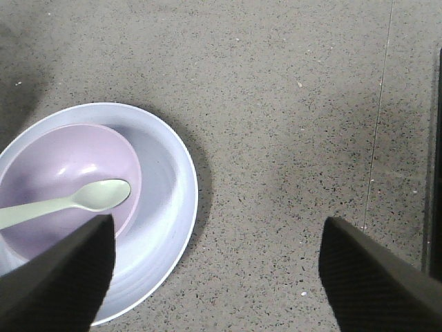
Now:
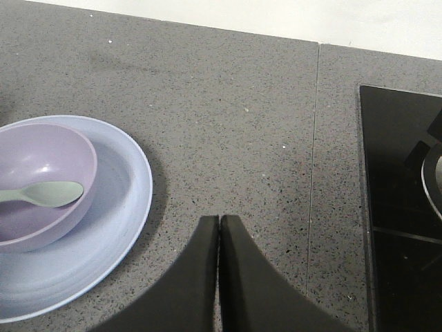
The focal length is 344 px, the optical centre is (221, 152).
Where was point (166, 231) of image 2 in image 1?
[212, 232]
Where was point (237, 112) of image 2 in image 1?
[289, 87]
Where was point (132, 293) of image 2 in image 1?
[182, 295]
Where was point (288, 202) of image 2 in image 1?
[341, 203]
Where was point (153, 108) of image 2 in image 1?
[196, 84]
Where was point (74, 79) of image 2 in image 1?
[112, 46]
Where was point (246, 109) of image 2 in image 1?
[299, 83]
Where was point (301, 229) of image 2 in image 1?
hidden
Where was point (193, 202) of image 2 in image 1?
[240, 200]
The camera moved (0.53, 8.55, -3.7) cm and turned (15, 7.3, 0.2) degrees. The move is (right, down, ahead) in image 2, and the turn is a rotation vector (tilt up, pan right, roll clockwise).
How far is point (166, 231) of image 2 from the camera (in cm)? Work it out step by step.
In image 1: (212, 232)
Lens distortion: small
Without the rotation = (212, 232) rotated by (-15, -7.3, -0.2) degrees = (165, 338)
Shift in y = 338 - 231 = 107 px
Pixels from centre = 338 - 152 = 186 px
Depth = (focal length * move down - pixels from centre * move ahead) / shift = (344 * 8.55 - 186 * (-3.7)) / 107 = (2941.2 - (-688.2)) / 107 = 3629.4 / 107 = 33.9 cm
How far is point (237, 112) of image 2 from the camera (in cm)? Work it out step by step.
In image 1: (289, 87)
Lens distortion: small
Without the rotation = (289, 87) rotated by (-15, -7.3, -0.2) degrees = (243, 178)
Shift in y = 178 - 112 = 66 px
Pixels from centre = 178 - 152 = 26 px
Depth = (focal length * move down - pixels from centre * move ahead) / shift = (344 * 8.55 - 26 * (-3.7)) / 66 = (2941.2 - (-96.2)) / 66 = 3037.4 / 66 = 46.0 cm
